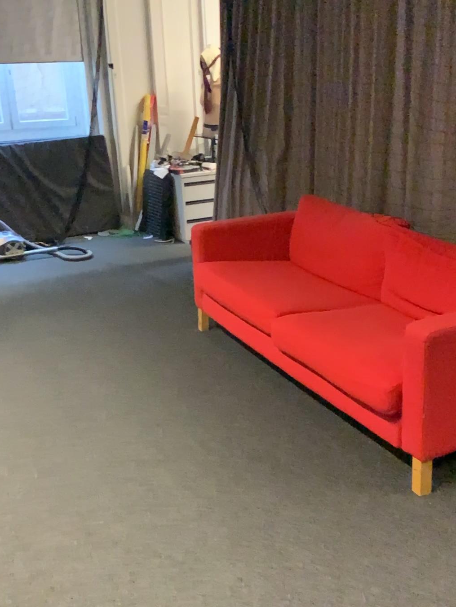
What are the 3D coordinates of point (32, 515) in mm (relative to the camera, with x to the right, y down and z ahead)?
(-688, 746, 2543)

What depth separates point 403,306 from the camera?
3.20 m

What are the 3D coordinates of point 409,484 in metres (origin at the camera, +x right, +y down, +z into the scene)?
(0.65, 0.65, 2.53)

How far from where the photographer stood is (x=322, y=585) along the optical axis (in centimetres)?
213

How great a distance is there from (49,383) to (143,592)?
5.47 feet

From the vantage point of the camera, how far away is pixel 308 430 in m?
3.04

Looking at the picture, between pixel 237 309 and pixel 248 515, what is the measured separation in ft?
4.46

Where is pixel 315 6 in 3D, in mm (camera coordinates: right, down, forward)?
(542, -1833, 4440)

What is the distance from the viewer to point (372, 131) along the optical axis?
163 inches

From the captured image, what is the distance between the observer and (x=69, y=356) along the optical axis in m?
3.94

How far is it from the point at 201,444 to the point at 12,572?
0.95m

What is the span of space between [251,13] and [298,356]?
2907 millimetres

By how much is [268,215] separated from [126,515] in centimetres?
230

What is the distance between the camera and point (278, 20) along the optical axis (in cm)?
477

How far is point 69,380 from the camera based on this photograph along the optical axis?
3643 millimetres

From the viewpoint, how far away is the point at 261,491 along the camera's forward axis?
2627mm

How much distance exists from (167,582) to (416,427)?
0.98 m

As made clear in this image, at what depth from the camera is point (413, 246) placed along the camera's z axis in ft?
11.0
